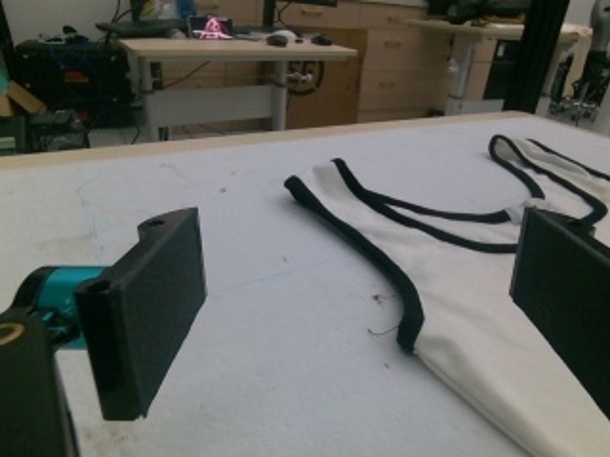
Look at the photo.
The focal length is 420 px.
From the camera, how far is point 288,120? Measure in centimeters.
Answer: 211.8
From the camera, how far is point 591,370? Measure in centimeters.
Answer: 7.4
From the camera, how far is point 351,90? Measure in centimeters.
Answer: 225.0
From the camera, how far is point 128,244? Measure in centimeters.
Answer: 23.8
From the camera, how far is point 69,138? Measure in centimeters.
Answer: 141.7
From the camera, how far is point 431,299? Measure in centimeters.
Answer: 20.8
